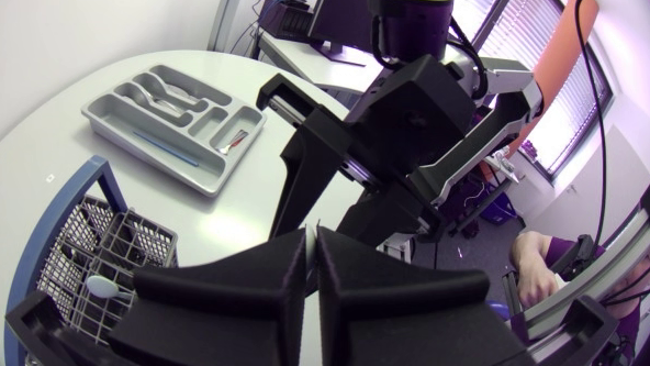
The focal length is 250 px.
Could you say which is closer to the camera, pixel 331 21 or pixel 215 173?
pixel 215 173

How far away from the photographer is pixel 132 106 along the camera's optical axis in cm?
37.4

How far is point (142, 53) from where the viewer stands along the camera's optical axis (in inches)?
25.33

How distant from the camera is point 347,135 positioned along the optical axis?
0.140 metres

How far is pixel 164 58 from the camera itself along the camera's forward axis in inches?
24.53

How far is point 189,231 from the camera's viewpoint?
0.343 meters

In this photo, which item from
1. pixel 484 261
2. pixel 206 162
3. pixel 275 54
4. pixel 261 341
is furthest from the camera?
pixel 484 261

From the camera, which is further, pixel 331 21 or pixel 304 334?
pixel 331 21

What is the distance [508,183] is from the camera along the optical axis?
146.4 centimetres

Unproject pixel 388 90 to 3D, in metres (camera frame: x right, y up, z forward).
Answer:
(0.034, 0.049, 0.123)

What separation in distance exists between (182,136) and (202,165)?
0.068m

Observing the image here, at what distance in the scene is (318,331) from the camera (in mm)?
327

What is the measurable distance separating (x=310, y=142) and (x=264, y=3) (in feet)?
4.795

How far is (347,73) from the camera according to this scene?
1213 millimetres

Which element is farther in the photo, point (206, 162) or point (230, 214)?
point (206, 162)

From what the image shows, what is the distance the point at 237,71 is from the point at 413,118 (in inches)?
30.76

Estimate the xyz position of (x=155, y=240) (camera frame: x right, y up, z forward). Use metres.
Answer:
(-0.175, -0.063, 0.211)

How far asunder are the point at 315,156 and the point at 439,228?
10.9 cm

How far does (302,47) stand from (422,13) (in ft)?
4.224

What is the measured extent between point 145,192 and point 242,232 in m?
0.184

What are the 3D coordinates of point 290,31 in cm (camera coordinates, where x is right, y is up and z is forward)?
(-18.2, 82.7, 117.2)

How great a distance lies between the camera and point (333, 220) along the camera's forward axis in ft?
1.615

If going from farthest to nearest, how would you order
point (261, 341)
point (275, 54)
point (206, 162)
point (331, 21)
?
point (275, 54) → point (331, 21) → point (206, 162) → point (261, 341)
